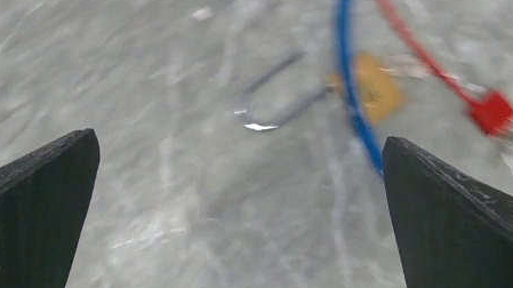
sideways offset the small brass padlock seen at (381, 95) vs gripper
(Unit: cm)

Close to 10.9 cm right.

how far till the fingertips are even with the small brass padlock seen at (381, 95)
(Unit: cm)

Approx. 18.6 cm.

